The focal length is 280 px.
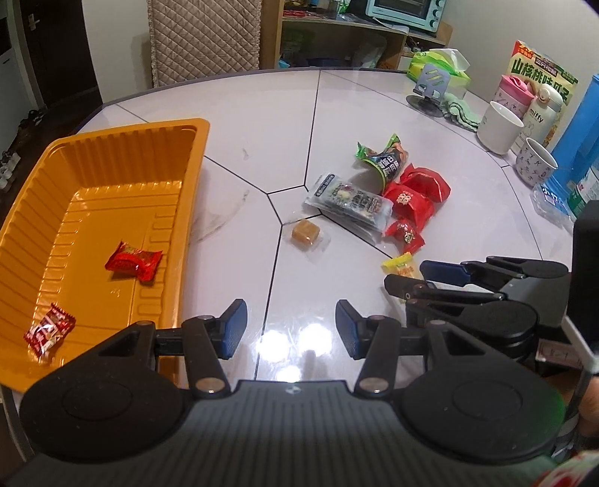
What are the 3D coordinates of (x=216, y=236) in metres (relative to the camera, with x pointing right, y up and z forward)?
(-0.073, 0.000, 0.263)

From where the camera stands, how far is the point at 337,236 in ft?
0.912

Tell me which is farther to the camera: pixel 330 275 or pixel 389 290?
pixel 330 275

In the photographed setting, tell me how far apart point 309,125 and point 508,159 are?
0.430 m

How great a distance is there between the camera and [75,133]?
0.355 meters

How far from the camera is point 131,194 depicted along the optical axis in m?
0.281

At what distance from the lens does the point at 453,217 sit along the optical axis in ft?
1.028

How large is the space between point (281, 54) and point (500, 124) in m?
1.117

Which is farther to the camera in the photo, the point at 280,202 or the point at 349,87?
the point at 349,87

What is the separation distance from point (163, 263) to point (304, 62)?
1264 mm

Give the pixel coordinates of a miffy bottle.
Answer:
(539, 112)

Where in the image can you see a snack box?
(543, 71)

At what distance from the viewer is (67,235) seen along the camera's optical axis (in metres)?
0.238

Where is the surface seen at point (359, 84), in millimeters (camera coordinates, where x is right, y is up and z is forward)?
(145, 325, 522)

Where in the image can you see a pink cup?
[513, 94]

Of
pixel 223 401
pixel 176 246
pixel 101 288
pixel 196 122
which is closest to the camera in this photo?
pixel 223 401

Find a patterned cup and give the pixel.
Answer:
(535,161)

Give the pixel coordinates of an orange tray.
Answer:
(187, 180)

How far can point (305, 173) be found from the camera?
0.329 metres

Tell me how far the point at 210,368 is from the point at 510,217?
45.0 cm

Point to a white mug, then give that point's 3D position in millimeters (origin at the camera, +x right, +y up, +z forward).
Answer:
[500, 127], at (394, 205, 389)

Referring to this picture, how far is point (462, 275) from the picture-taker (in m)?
0.197

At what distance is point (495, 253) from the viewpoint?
286 mm
